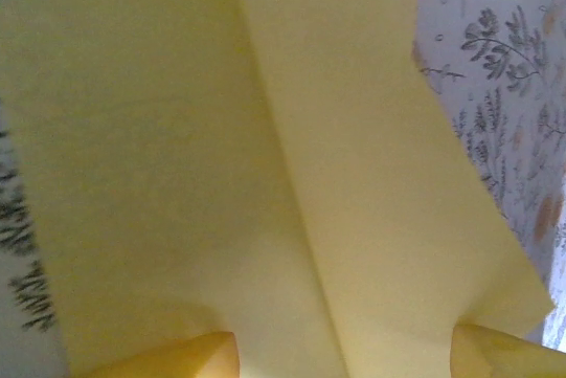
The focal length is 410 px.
TCP correction for the thin yellow paper sheet seen at x=415, y=250 ... 1.9 centimeters to the right, 1.1 centimeters up
the thin yellow paper sheet seen at x=415, y=250 ahead of fingertips along the approach axis ... 2.4 centimeters
